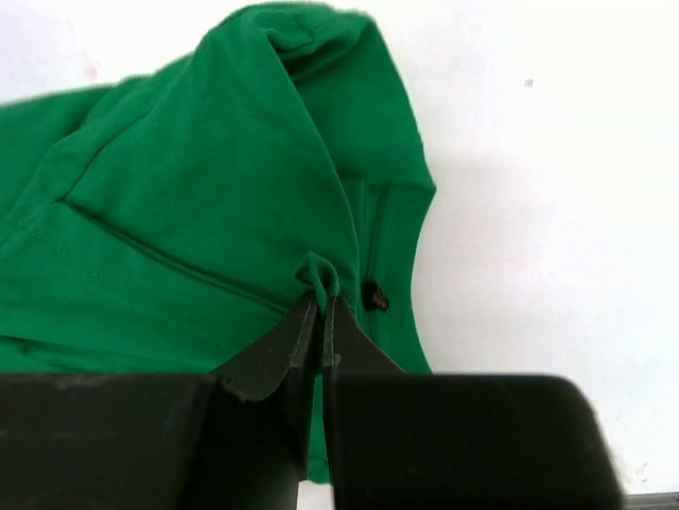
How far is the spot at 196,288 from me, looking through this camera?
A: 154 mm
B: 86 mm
A
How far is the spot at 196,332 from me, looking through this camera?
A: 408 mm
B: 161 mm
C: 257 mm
B
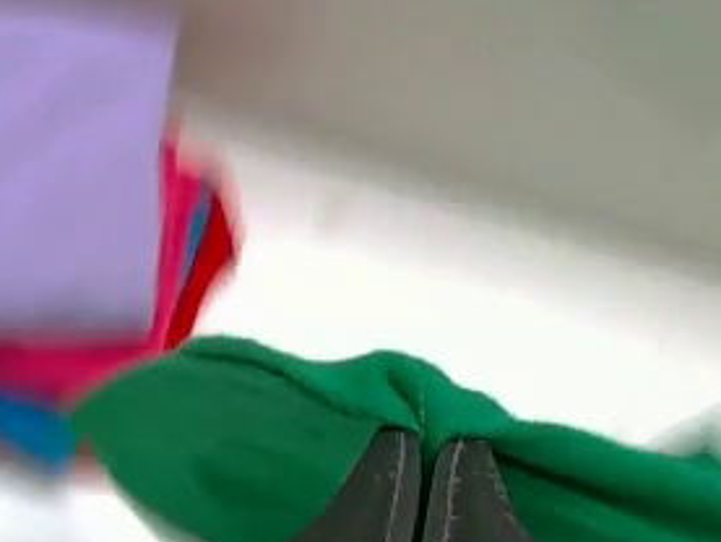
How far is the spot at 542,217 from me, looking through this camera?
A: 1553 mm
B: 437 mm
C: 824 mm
C
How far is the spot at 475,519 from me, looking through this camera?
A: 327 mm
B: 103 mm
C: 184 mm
B
